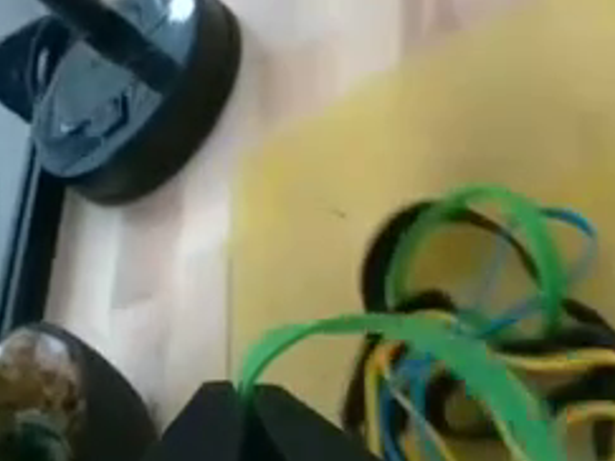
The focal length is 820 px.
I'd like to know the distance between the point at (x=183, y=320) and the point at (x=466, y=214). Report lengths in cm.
about 13.6 cm

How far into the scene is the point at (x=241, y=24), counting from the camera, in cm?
about 42.2 cm

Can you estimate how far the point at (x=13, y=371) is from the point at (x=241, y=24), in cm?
about 22.6 cm

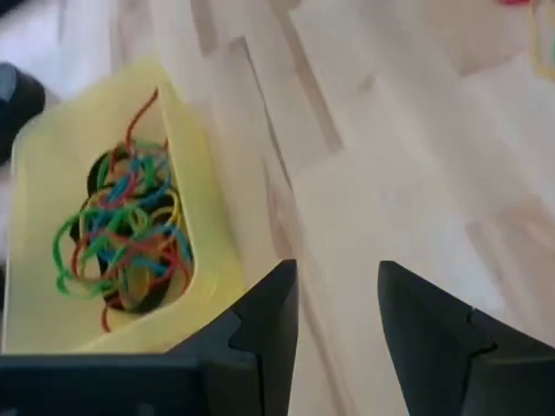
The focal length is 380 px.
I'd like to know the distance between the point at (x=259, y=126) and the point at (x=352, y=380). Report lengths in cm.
about 18.9 cm

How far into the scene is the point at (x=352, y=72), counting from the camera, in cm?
about 27.5 cm

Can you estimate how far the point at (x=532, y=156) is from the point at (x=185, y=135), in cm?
about 21.4 cm

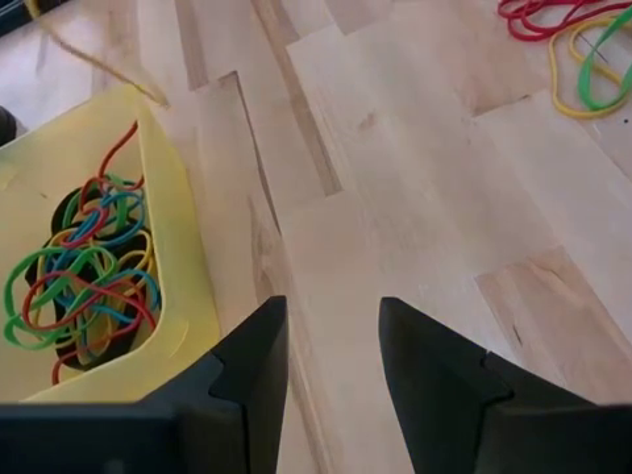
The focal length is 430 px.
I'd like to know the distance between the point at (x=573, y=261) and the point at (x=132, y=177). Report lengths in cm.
about 29.5 cm

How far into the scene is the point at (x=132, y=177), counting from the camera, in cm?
about 32.5 cm

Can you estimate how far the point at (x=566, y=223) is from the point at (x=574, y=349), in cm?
about 6.2 cm

